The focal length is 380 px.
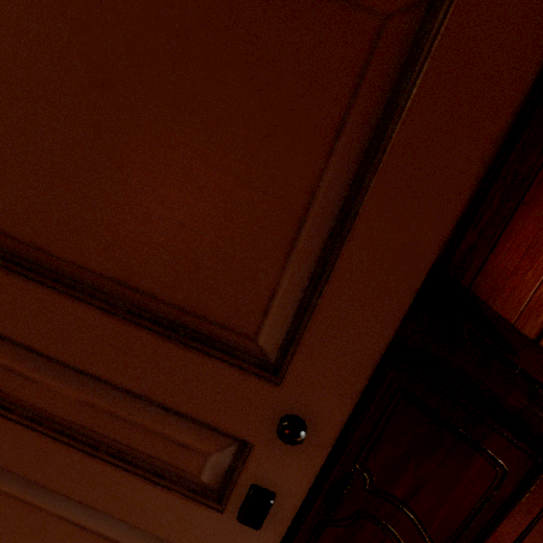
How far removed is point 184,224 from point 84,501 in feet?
2.42

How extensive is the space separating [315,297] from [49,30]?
1.96 feet

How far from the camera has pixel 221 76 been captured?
1.88ft

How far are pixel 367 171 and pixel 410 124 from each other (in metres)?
0.09

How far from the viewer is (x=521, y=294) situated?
4.15 feet

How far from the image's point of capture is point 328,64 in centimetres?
54

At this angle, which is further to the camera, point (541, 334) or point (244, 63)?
point (541, 334)

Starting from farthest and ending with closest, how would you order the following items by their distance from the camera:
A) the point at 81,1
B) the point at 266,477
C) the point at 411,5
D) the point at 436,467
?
the point at 436,467
the point at 266,477
the point at 81,1
the point at 411,5

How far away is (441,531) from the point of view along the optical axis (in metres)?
0.98

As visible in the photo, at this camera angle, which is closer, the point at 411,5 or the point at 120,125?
the point at 411,5

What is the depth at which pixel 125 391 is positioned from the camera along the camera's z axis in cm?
83

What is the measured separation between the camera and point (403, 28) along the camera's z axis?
0.52 m

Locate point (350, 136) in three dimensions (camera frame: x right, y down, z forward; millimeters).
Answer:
(120, -205, 572)

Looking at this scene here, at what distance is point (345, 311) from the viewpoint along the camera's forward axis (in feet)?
2.16

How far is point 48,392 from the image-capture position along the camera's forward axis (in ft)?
2.78

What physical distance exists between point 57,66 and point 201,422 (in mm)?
703

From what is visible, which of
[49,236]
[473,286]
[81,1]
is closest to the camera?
[81,1]

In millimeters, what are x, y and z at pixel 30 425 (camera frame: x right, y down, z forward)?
(-540, 346, 900)

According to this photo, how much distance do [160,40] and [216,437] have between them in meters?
0.74

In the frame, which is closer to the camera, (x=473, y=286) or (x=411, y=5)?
(x=411, y=5)

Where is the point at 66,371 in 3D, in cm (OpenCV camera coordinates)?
(-43, 21, 84)

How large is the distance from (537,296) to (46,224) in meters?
1.42

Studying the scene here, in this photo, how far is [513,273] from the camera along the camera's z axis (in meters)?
1.25
